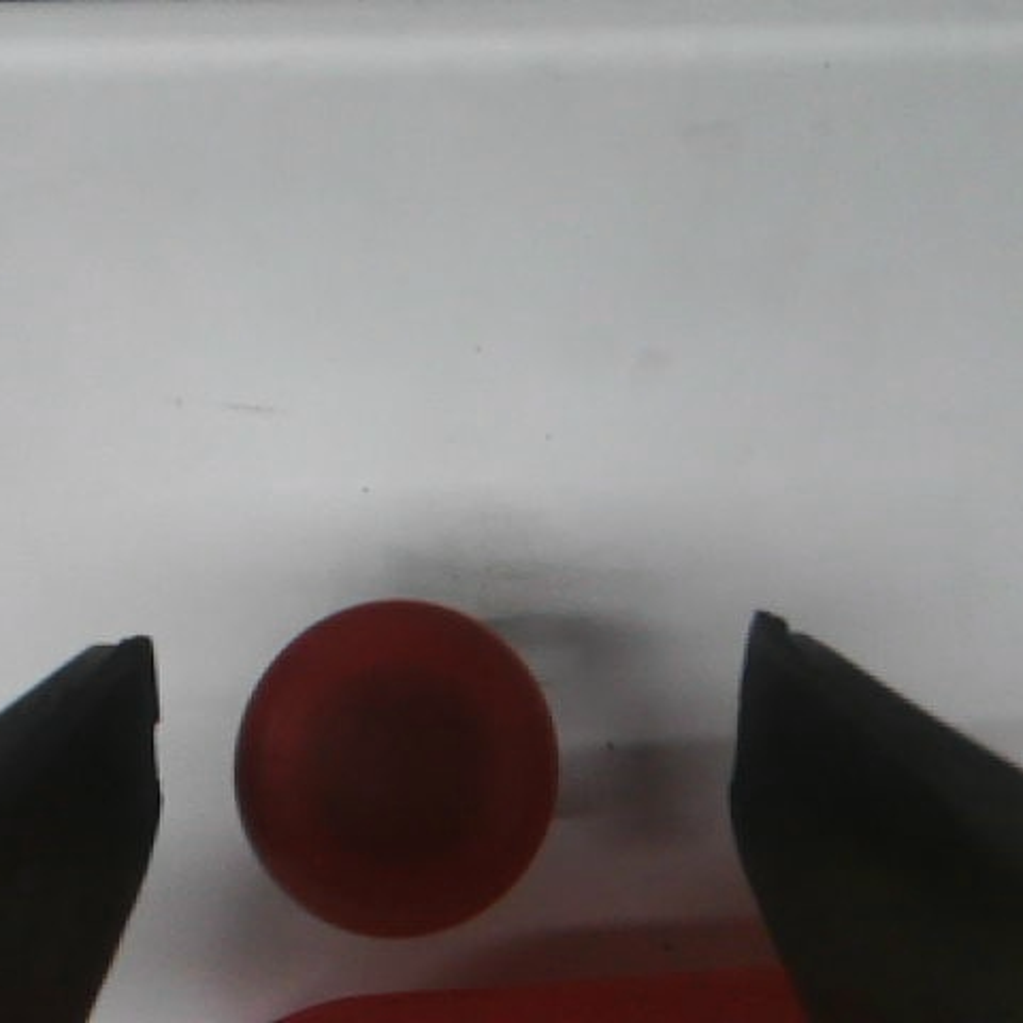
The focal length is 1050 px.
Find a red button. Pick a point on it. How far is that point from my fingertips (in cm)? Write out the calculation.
Where the fingertips would meet: at (440, 767), depth ≈ 11.6 cm
Red button: at (397, 744), depth ≈ 11.2 cm
Ahead = object depth − fingertip depth = 11.2 − 11.6 = -0.4 cm
Right of the fingertips ≈ -0.5 cm
Down from the fingertips ≈ -0.4 cm
Total distance = √(ahead² + right² + down²) = √((-0.4)² + (-0.5)² + (-0.4)²) = 0.8 cm
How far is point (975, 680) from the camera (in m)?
0.18
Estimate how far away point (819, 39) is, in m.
0.21
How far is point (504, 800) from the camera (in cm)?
11.1
